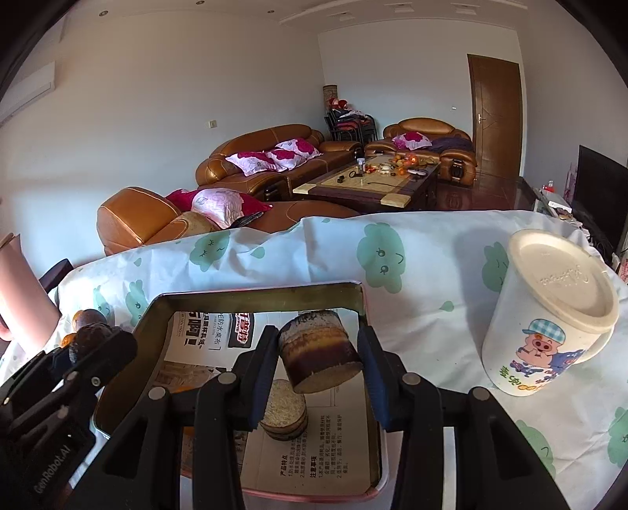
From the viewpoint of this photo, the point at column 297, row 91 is 307 centimeters away.
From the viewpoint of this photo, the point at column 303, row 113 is 333 centimeters away.
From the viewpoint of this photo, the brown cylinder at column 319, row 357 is 10 centimeters away.
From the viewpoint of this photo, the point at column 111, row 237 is 111 centimeters away.
